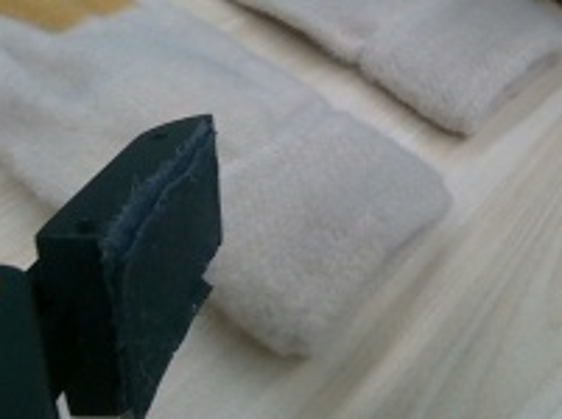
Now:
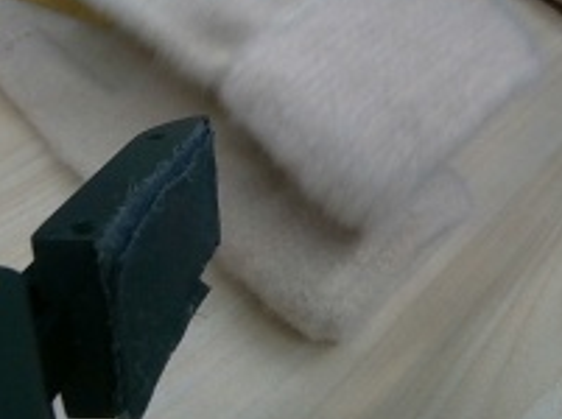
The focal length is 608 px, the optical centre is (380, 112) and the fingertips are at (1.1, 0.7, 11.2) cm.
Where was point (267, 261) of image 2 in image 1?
[230, 275]
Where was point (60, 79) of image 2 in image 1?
[11, 90]
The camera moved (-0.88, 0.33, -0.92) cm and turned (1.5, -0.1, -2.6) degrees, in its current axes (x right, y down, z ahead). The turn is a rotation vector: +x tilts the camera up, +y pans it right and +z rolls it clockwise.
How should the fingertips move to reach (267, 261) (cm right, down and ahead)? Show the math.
Same point in image 1: (230, 275)
Lens distortion: small
Without the rotation = (230, 275) rotated by (-1.5, 0.1, 2.6) degrees = (222, 285)
Parallax in x = 222 - 267 = -45 px
Pixels from centre = 222 - 380 = -158 px
Depth = (focal length * move right - pixels from centre * move ahead) / parallax = (608 * (-0.88) - (-158) * (-0.92)) / (-45) = (-535.04 - 145.36) / (-45) = -680.4 / (-45) = 15.1 cm
Right of the camera = (x - centre x) * depth / focal length = (267 - 380) * 15.1 / 608 = -2.8 cm
Down from the camera = (y - centre y) * depth / focal length = (261 - 112) * 15.1 / 608 = 3.7 cm
From the fingertips = (right, down, depth) - fingertips = (-2.8, 3.7, 15.1) - (1.1, 0.7, 11.2) = (-3.9, 3.0, 3.9) cm
Between the fingers? no
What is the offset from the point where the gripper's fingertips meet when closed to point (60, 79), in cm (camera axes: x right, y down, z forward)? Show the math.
Same point in image 1: (11, 90)
Lens distortion: small
Without the rotation = (11, 90) rotated by (-1.5, 0.1, 2.6) degrees = (14, 89)
Parallax in x = 14 - 60 = -46 px
Pixels from centre = 14 - 380 = -366 px
Depth = (focal length * move right - pixels from centre * move ahead) / parallax = (608 * (-0.88) - (-366) * (-0.92)) / (-46) = (-535.04 - 336.72) / (-46) = -871.76 / (-46) = 19.0 cm
Right of the camera = (x - centre x) * depth / focal length = (60 - 380) * 19.0 / 608 = -10.0 cm
Down from the camera = (y - centre y) * depth / focal length = (79 - 112) * 19.0 / 608 = -1.0 cm
From the fingertips = (right, down, depth) - fingertips = (-10.0, -1.0, 19.0) - (1.1, 0.7, 11.2) = (-11.1, -1.7, 7.8) cm
Between the fingers? no
